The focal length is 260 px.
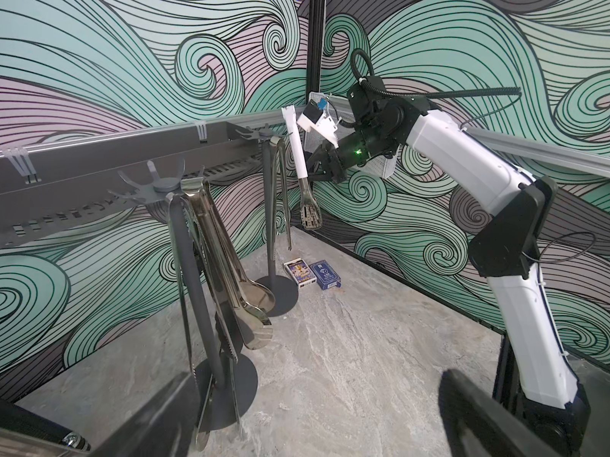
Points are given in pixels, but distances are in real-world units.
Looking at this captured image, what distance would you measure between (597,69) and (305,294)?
2.367 feet

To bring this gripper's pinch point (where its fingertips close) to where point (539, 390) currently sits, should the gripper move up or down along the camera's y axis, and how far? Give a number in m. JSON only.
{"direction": "down", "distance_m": 0.174}

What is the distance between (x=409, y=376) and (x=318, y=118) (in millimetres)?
539

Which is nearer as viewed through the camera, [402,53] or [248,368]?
[248,368]

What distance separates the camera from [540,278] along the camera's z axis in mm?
351

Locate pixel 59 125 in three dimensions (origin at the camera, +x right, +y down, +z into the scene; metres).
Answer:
(-0.381, -0.151, 0.423)

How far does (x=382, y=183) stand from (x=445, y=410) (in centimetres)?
73.4

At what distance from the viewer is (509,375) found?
21.38 inches

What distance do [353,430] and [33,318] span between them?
2.022ft

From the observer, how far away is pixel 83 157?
42.3 centimetres

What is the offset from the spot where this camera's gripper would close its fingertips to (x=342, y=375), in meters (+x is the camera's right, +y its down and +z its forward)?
(0.075, 0.243, 0.446)

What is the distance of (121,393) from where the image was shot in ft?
1.651

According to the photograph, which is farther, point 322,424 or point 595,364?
point 595,364

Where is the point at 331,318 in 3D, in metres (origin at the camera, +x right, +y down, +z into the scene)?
(0.071, 0.219, 0.656)

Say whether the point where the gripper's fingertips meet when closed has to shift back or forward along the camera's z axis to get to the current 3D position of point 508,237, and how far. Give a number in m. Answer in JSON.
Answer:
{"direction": "forward", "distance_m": 0.242}

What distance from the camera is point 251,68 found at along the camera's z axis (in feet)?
2.025

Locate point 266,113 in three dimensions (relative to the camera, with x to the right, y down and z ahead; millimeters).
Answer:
(-97, -275, 667)

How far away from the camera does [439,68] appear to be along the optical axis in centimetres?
56.0

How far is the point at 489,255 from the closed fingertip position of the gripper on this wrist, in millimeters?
378

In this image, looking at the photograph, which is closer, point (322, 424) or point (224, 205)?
point (322, 424)

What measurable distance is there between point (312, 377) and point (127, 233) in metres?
0.489

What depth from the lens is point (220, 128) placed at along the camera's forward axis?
1.904ft

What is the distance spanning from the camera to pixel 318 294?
0.716 m

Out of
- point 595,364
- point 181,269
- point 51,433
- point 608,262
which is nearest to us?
point 181,269

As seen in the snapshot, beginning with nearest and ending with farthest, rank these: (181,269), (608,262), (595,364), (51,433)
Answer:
(181,269) → (51,433) → (608,262) → (595,364)

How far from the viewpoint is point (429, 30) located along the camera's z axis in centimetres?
54.4

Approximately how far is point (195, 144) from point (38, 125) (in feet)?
0.724
